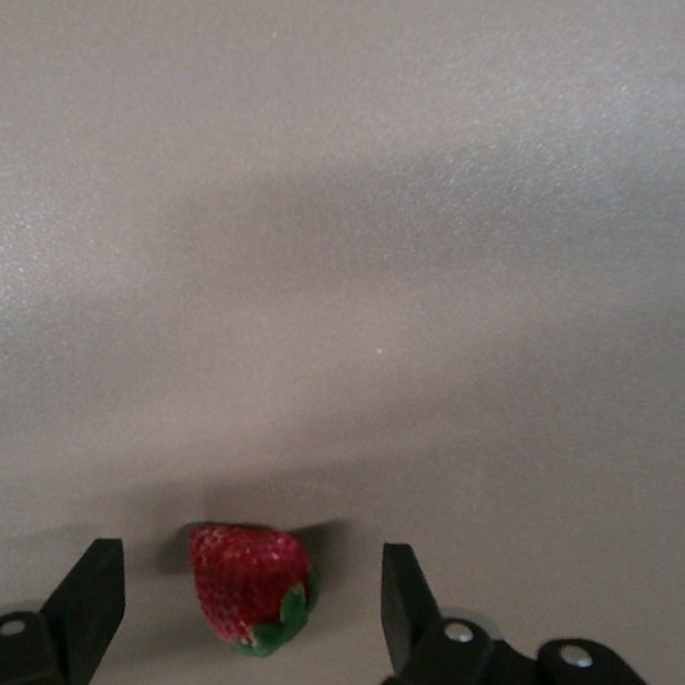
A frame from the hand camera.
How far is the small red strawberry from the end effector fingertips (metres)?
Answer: 0.015 m
